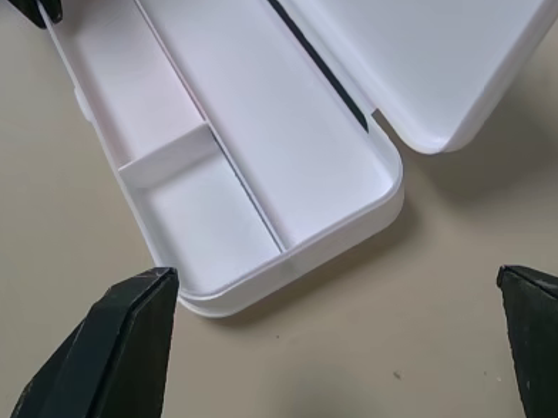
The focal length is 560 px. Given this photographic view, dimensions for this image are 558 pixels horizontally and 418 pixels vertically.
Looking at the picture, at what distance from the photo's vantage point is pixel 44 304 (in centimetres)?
20.1

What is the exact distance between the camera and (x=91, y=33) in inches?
10.41

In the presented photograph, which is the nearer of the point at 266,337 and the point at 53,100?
the point at 266,337

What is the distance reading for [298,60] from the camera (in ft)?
0.770

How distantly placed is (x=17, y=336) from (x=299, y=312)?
0.328 ft

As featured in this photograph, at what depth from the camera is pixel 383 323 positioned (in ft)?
0.585

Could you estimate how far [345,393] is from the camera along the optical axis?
0.553ft

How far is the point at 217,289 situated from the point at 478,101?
0.335 feet

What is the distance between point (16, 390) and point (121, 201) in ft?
0.254

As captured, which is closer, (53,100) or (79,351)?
(79,351)

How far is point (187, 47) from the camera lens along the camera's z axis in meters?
0.250

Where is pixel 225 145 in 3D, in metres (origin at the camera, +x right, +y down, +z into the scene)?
(-0.020, -0.024, 0.220)

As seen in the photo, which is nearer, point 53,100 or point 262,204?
point 262,204

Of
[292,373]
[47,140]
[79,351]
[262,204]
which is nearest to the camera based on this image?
[79,351]

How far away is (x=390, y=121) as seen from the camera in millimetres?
196

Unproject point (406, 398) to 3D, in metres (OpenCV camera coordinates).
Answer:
(0.039, 0.058, 0.165)

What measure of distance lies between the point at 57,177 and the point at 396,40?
14.1cm

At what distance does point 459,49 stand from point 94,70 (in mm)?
157

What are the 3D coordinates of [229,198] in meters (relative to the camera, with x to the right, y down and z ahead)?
(-0.018, -0.004, 0.208)

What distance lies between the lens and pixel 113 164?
220 mm

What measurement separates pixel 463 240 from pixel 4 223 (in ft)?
0.569

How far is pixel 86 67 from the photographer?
0.831 ft

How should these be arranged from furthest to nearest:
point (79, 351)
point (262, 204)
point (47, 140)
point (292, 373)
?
point (47, 140), point (262, 204), point (292, 373), point (79, 351)
